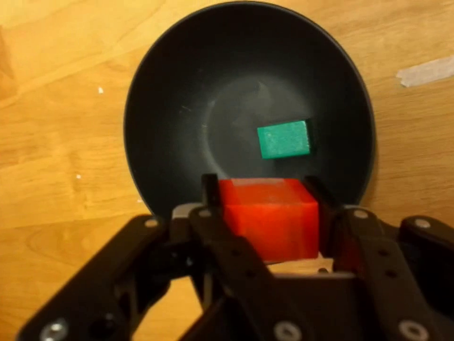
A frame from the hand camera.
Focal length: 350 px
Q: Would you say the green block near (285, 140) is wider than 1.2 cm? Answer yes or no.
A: yes
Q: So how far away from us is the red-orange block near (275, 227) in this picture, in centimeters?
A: 13.4 cm
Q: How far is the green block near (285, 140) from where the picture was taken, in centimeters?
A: 25.5 cm
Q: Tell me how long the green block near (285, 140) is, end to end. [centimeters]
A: 3.7 cm
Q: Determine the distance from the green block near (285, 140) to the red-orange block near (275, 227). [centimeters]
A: 13.3 cm
